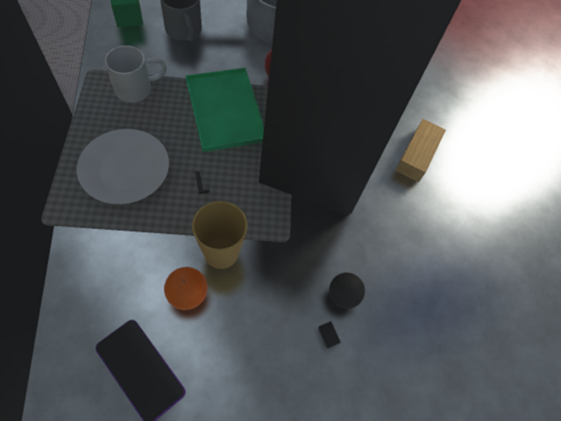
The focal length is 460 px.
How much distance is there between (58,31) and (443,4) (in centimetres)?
204.7

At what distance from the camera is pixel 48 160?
1.419m

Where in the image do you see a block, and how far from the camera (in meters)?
(127,12), 0.948 meters

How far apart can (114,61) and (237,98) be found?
24.1cm

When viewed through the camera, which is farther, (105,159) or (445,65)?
(445,65)

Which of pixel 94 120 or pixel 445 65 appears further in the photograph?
pixel 445 65

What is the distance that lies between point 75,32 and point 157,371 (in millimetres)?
1855

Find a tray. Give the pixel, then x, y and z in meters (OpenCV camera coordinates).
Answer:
(224, 109), at (-0.109, -0.199, 0.894)

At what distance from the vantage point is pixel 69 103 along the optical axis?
6.059 feet

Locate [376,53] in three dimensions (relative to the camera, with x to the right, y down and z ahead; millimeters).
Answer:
(105, -173, 500)

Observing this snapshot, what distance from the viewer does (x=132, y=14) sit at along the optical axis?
0.955 meters

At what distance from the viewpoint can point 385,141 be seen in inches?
24.20

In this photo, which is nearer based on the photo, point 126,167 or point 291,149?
point 291,149

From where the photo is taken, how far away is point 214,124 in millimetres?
875

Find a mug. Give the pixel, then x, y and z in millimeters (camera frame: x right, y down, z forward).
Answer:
(133, 81), at (-270, -238, 837)

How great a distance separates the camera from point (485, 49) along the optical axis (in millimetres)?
1049

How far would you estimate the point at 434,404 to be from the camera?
682mm

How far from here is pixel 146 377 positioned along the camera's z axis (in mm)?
654

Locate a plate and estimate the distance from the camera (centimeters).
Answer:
(123,166), 81.3 centimeters

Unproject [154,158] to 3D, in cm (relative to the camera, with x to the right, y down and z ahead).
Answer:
(-22.7, -9.4, 82.0)

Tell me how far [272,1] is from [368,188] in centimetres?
51.9
